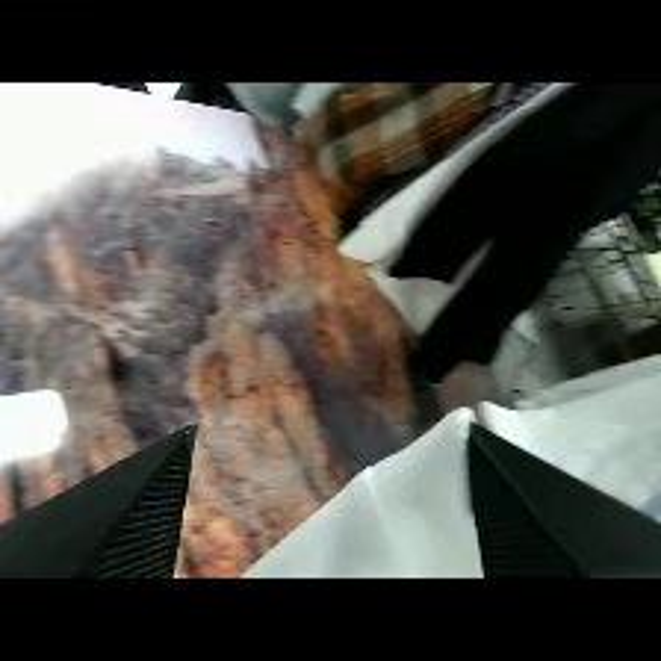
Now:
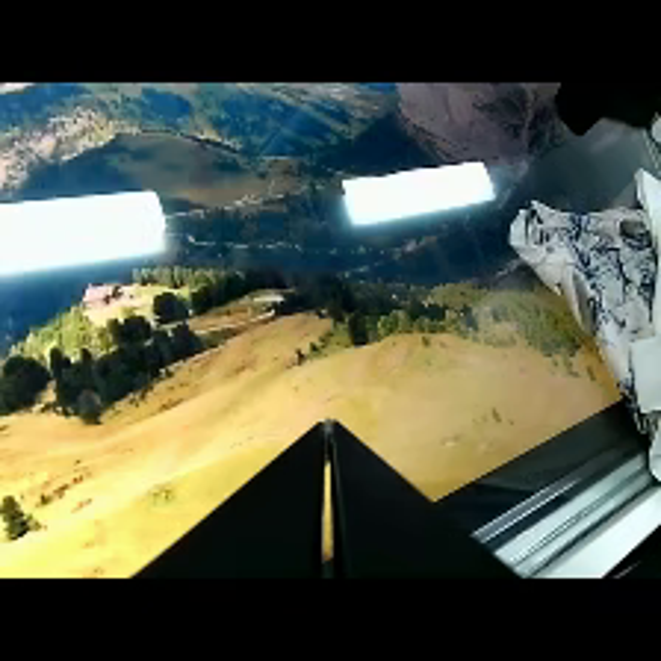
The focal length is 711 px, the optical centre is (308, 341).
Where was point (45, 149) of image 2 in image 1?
out of view
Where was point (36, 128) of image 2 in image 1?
out of view
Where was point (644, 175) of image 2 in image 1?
[495, 412]
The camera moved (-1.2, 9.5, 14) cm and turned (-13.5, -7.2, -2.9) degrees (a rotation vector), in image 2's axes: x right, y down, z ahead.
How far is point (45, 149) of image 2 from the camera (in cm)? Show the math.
Same point in image 1: out of view, so can't triangulate
Estimated depth ≈ 55.3 cm
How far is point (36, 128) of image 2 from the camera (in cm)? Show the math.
Same point in image 1: out of view, so can't triangulate
Estimated depth ≈ 55.1 cm
